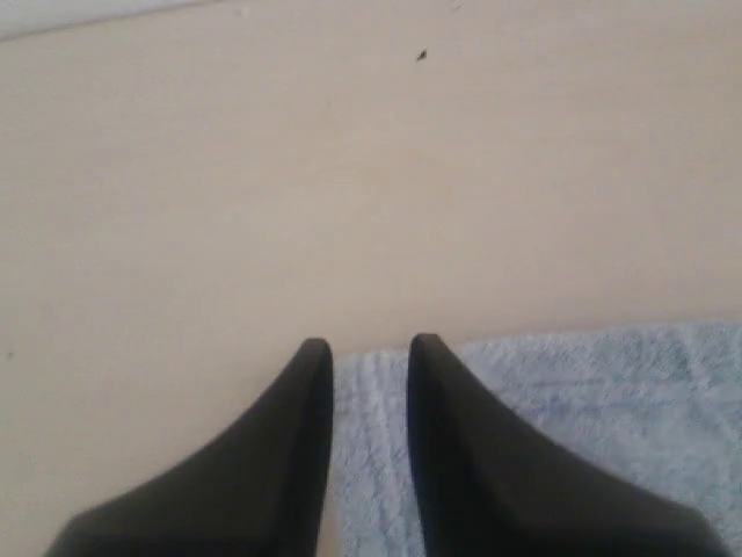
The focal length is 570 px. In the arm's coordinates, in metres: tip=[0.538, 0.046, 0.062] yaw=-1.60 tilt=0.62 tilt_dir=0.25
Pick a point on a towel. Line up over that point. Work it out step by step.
Towel: pixel (642, 400)
Where the gripper would land: (417, 399)
Error right in the image ≈ 0.071 m
Error up in the image ≈ 0.000 m
Image right, in the arm's axes = (cos(yaw), sin(yaw)) = (cos(-1.60), sin(-1.60)) = (-0.029, -1.000)
Image up, in the arm's axes = (-sin(yaw), cos(yaw)) = (1.000, -0.029)
Move = error right × image right + error up × image up = 0.071 × (-0.029, -1.000) + 0.000 × (1.000, -0.029) = (-0.002, -0.071) m
Goal = tip + move = (0.538, 0.046) + (-0.002, -0.071) = (0.536, -0.025) m
Length of the move = √((-0.002)² + (-0.071)²) = 0.071 m
Already lined up (within 0.02 m)? 0.071 ≥ 0.02, so no
